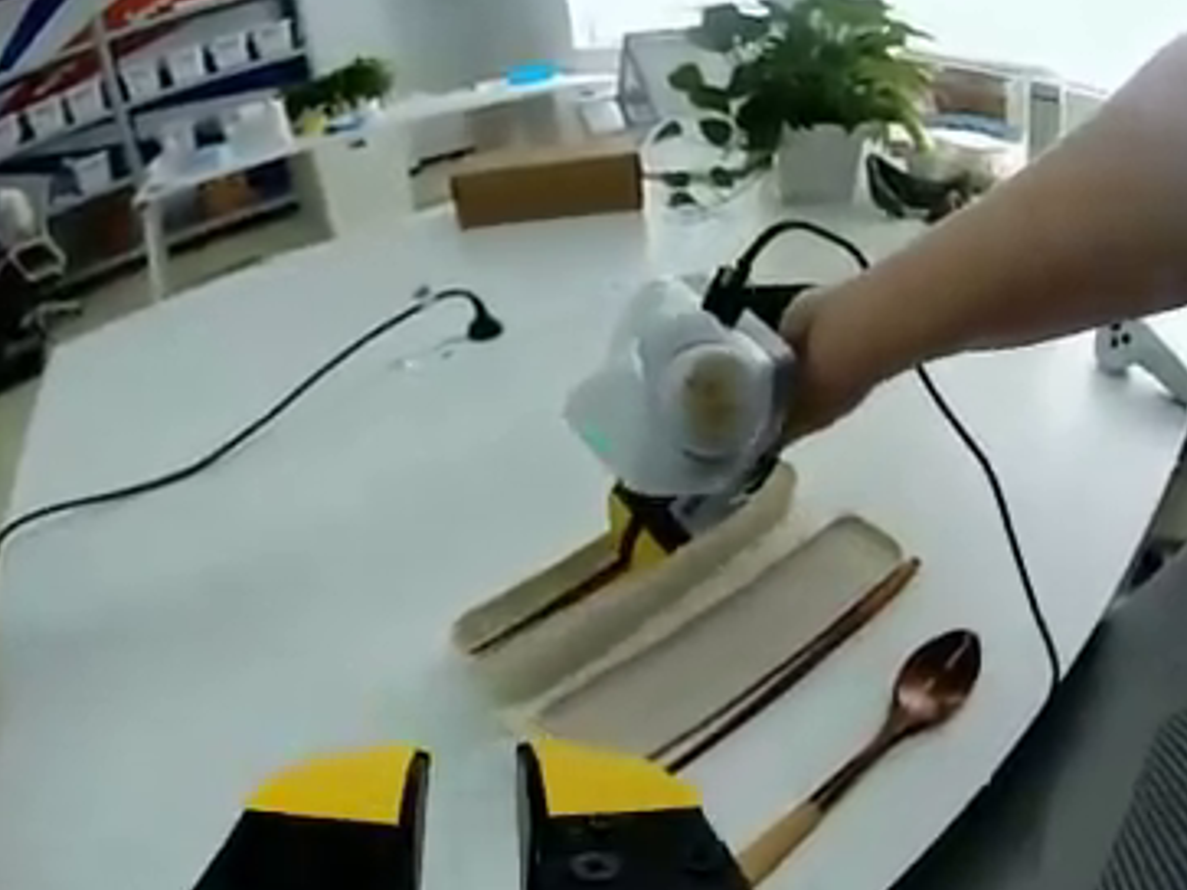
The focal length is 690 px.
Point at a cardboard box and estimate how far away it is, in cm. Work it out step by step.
Location: (580, 175)
Edge pixels: (451, 191), (640, 172)
Apparent size = √((640 - 451)² + (191 - 172)²) = 190 px
Physical size ≈ 29.9 cm
Depth = focal length × physical size / apparent size = 690 × 29.9 / 190 = 108.6 cm
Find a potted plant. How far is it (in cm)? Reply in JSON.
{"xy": [822, 83], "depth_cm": 84.2}
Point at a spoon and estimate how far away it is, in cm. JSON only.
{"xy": [936, 678], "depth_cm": 27.5}
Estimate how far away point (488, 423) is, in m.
0.57
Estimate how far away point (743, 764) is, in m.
0.28
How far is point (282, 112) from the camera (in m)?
3.13
